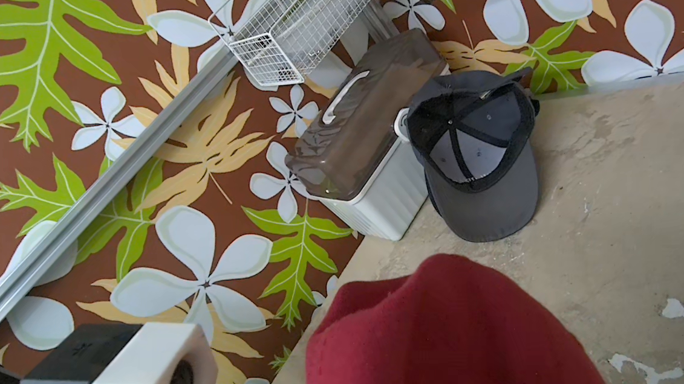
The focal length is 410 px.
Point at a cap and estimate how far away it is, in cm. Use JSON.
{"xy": [472, 111], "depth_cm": 68.7}
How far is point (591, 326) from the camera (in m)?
0.448
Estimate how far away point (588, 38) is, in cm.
65.4
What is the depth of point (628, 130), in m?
0.577
